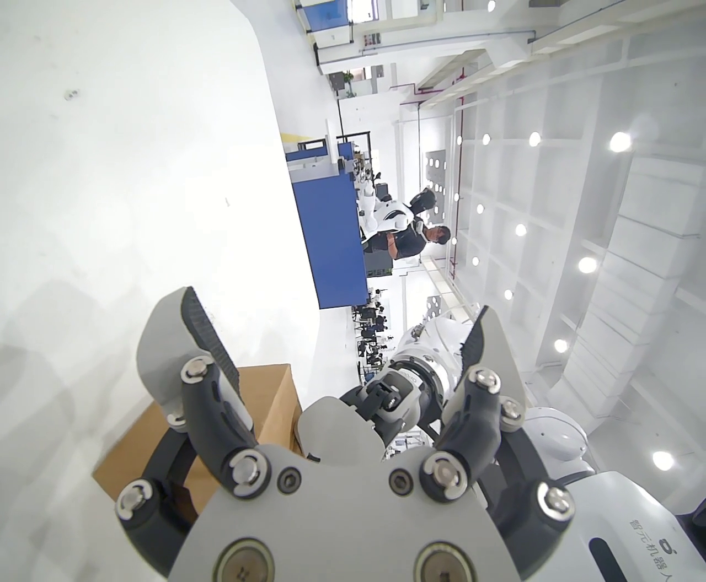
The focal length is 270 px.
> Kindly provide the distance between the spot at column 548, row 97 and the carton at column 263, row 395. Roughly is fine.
666 cm.
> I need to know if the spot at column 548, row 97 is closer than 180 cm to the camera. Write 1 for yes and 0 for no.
0
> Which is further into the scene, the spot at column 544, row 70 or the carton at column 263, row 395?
The spot at column 544, row 70.
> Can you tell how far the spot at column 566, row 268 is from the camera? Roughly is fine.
451 cm.
